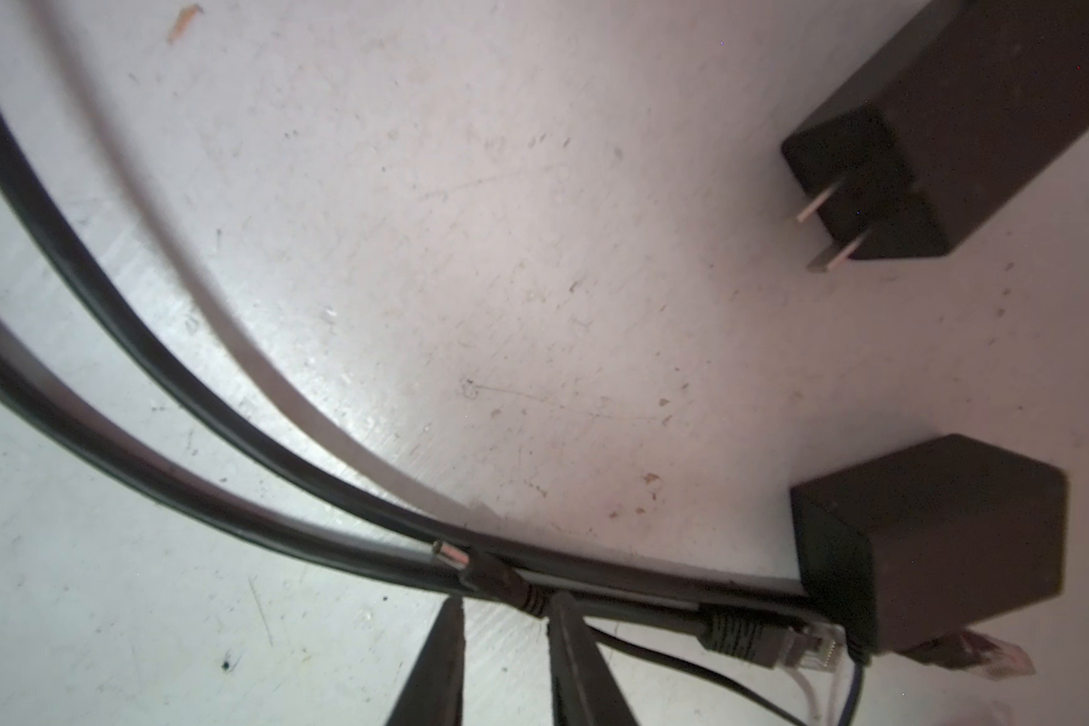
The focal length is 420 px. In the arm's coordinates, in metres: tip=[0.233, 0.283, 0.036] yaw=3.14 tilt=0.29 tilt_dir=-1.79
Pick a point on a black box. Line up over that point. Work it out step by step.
Black box: at (926, 532)
Spot straight below the gripper: (492, 570)
Error right in the picture ≈ 0.100 m
Error up in the picture ≈ 0.016 m
Picture right, in the arm's axes = (cos(yaw), sin(yaw)) = (cos(3.14), sin(3.14)) = (-1.000, 0.002)
Picture up, in the arm's axes = (-sin(yaw), cos(yaw)) = (-0.002, -1.000)
Move = error right * picture right + error up * picture up = 0.100 * (-1.000, 0.002) + 0.016 * (-0.002, -1.000) = (-0.100, -0.016) m
New position = tip + move = (0.233, 0.283) + (-0.100, -0.016) = (0.133, 0.267) m
Distance to move = sqrt((-0.100)^2 + (-0.016)^2) = 0.101 m
Already lined up (within 0.02 m)? 0.101 >= 0.02, so no
